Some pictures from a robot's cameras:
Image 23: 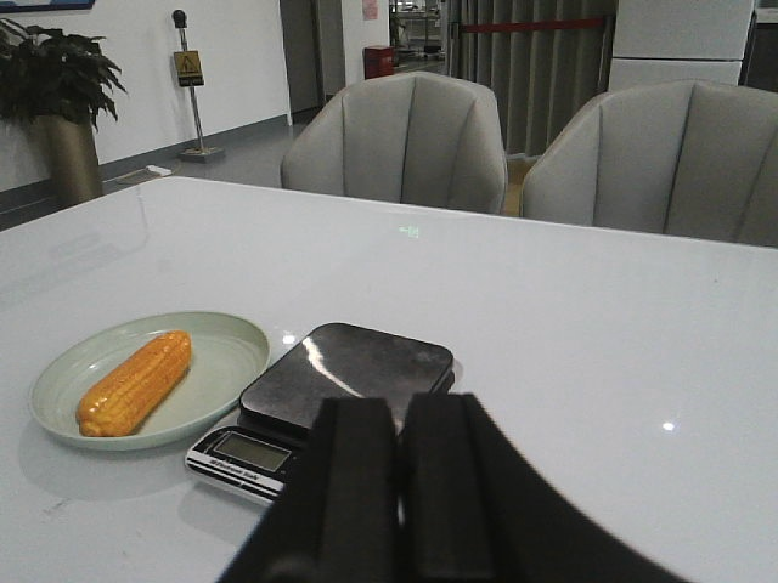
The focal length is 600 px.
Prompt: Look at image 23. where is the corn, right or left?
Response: left

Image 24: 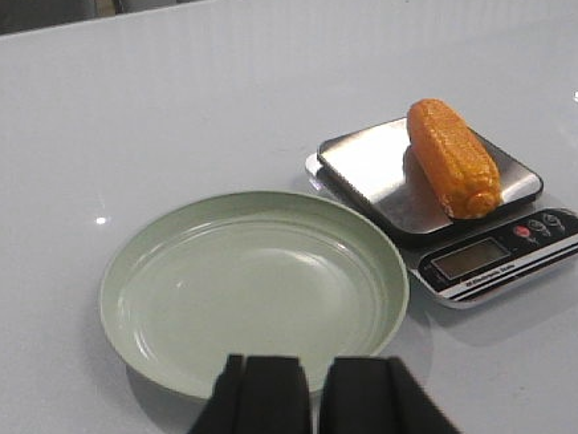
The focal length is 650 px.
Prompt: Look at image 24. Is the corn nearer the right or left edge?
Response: right

